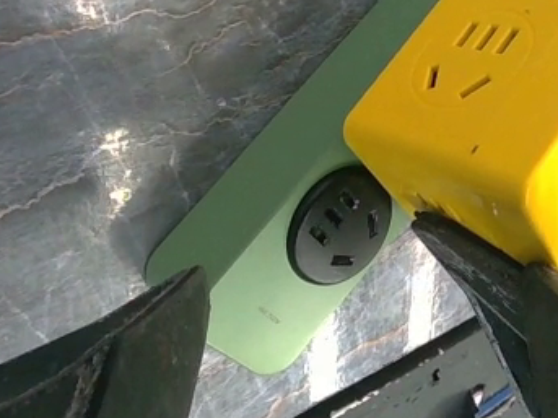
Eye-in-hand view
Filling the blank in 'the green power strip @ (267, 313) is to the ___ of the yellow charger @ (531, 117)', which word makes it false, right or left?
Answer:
right
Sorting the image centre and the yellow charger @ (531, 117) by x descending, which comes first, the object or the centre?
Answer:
the object
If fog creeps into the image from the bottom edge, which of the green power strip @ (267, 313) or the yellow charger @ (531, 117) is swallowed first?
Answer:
the green power strip
